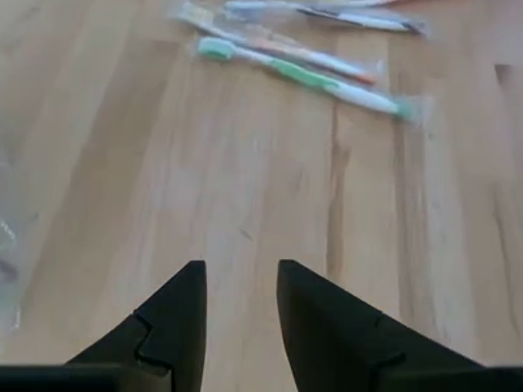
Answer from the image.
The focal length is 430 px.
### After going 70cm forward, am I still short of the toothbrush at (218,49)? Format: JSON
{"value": false}

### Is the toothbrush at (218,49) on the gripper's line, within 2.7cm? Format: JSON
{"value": false}

